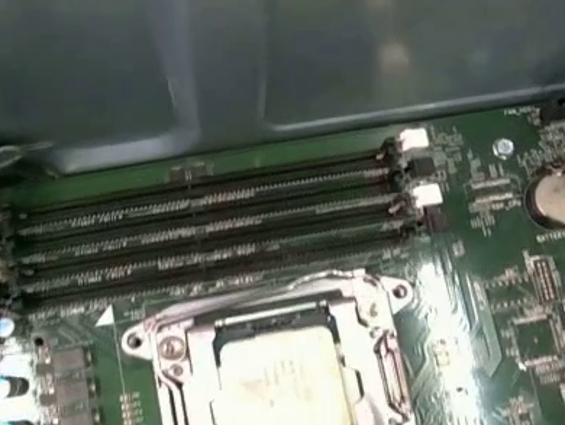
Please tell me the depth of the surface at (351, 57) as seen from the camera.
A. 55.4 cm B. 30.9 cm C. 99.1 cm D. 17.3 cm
D

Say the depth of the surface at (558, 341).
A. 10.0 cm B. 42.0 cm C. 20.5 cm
C

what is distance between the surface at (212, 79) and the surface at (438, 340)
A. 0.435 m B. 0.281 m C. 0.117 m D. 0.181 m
C

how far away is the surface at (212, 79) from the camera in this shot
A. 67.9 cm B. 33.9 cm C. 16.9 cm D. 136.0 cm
C

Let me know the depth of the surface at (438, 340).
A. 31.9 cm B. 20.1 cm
B

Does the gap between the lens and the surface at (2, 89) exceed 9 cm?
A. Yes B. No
A

